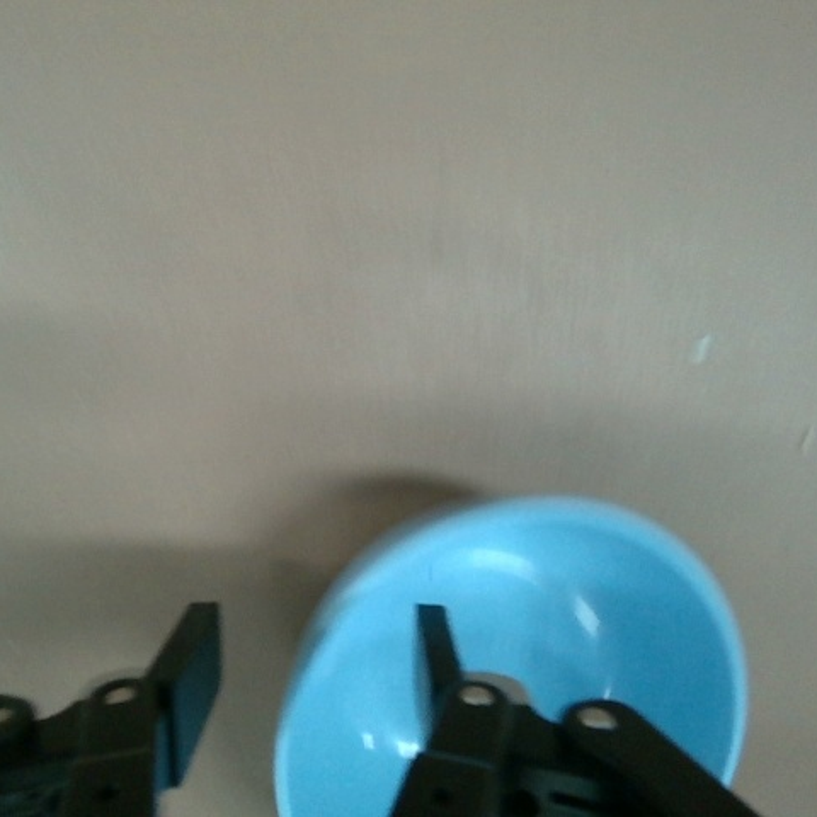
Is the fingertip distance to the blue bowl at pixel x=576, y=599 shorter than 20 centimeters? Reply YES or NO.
YES
